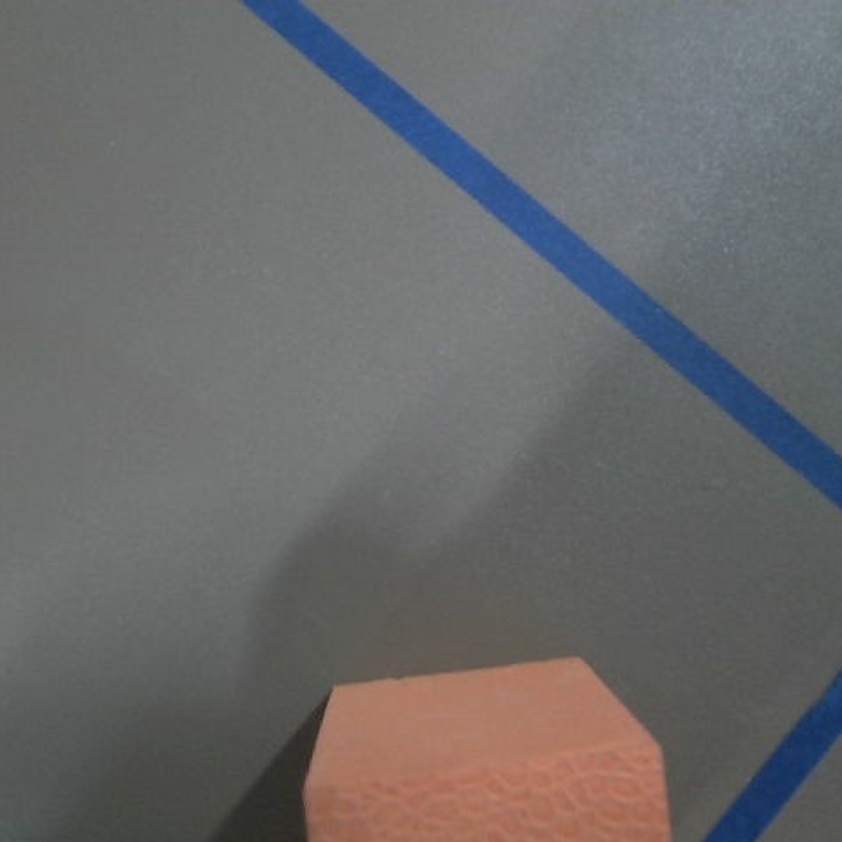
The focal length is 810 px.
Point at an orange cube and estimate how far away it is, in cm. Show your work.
Location: (518, 754)
Endpoints: (315, 752), (661, 752)
Apparent size = 661 - 315 = 346 px
Physical size ≈ 6.3 cm
Distance from the camera = focal length · physical size / apparent size = 810 · 6.3 / 346 = 14.7 cm
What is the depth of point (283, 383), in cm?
20.1
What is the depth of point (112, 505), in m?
0.20
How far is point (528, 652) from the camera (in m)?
0.20
